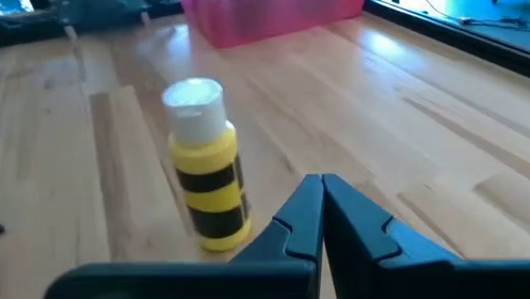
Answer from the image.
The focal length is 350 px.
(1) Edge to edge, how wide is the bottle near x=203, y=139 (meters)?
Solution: 0.031m
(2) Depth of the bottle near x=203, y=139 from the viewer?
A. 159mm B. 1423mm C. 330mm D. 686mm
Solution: A
